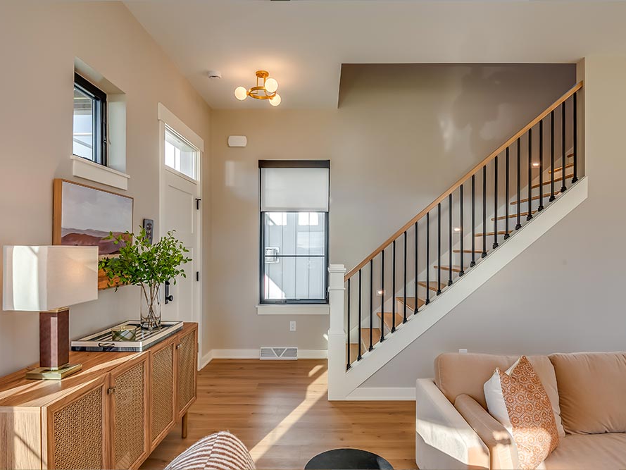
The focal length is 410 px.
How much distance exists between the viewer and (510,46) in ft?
11.0

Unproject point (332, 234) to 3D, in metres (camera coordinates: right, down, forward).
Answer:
(0.23, -0.01, 4.75)

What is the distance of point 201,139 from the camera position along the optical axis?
14.4 ft

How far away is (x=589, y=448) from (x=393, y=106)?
3.77 metres

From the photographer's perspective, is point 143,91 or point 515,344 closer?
point 143,91

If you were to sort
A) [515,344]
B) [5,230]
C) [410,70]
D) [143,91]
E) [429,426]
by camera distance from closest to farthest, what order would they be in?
[5,230]
[429,426]
[143,91]
[515,344]
[410,70]

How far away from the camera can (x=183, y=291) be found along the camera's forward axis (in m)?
3.95

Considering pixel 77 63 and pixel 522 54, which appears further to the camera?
pixel 522 54

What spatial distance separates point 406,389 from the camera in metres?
3.50

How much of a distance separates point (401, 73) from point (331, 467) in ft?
13.8

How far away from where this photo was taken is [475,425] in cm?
183

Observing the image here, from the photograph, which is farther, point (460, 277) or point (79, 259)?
point (460, 277)

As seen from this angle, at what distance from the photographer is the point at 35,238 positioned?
1.88m

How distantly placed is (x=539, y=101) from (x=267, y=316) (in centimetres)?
401

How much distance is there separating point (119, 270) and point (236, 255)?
2567 mm

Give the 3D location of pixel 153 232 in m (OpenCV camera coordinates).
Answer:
(-1.25, -0.02, 3.18)

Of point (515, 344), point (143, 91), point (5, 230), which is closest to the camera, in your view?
point (5, 230)

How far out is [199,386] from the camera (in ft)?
12.7

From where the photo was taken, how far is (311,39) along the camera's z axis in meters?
3.14

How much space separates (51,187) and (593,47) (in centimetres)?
408

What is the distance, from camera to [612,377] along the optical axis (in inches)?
85.1

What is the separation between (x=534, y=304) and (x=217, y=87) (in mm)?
3609

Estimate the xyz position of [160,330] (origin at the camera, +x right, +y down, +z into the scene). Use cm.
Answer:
(-91, 57, 242)
